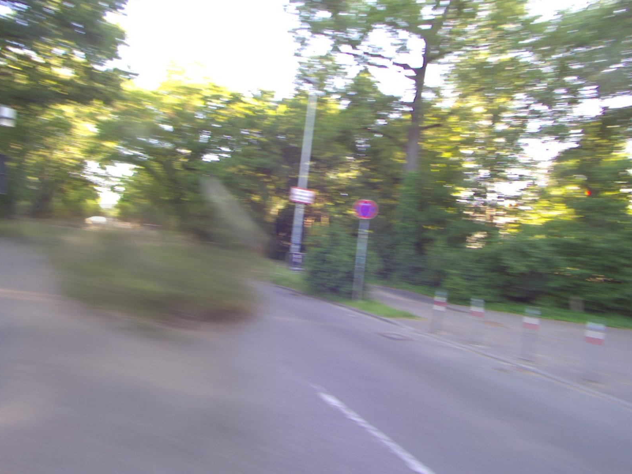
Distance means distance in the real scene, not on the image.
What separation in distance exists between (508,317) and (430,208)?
834 centimetres

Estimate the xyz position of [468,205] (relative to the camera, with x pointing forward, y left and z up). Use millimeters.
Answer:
(18698, -7225, 1404)

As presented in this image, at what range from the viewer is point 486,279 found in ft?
52.2

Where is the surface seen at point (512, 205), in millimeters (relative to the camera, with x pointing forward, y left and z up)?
(21314, -10604, 1599)

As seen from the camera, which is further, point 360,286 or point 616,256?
point 616,256

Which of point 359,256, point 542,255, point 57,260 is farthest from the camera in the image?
point 542,255

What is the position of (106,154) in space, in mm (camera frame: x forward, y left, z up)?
(37219, 20123, 7621)

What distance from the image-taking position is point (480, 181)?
67.7 ft

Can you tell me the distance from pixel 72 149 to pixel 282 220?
1556 inches

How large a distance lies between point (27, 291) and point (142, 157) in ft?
126

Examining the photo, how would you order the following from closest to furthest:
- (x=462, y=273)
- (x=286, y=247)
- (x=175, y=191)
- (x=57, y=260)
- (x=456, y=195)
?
(x=57, y=260) < (x=462, y=273) < (x=456, y=195) < (x=286, y=247) < (x=175, y=191)

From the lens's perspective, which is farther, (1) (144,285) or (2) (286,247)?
(2) (286,247)

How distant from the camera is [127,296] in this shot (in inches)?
332

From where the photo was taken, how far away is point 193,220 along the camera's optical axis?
34102 mm

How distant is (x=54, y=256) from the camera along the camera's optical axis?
15682mm

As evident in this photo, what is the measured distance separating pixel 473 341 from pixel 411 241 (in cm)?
1158

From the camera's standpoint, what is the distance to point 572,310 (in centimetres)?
1533

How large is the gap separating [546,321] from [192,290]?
477 inches

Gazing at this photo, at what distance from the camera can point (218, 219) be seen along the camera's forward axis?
92.6 feet

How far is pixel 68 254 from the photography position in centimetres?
1688

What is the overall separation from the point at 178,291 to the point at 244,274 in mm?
8315

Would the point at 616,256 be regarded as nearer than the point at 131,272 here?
No

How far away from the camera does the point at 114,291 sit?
8990 millimetres
